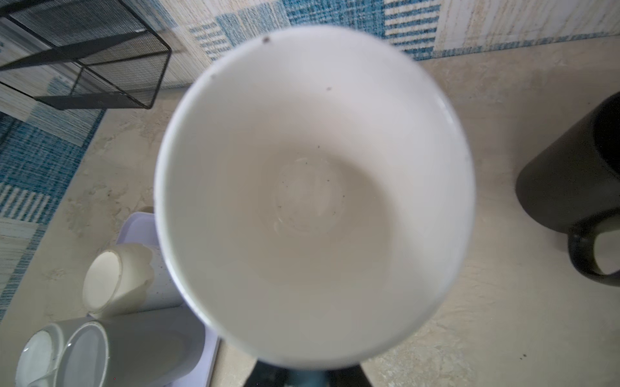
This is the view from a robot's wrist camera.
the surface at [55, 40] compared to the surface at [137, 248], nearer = The surface at [137, 248].
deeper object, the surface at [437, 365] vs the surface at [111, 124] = The surface at [111, 124].
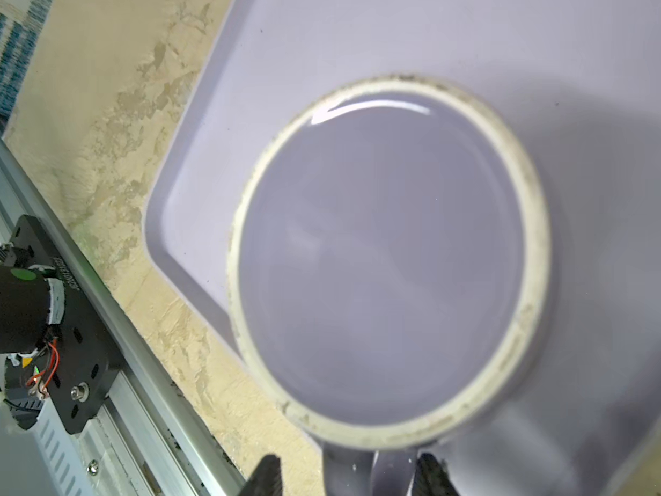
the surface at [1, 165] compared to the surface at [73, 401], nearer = The surface at [73, 401].
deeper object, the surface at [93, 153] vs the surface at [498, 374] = The surface at [93, 153].
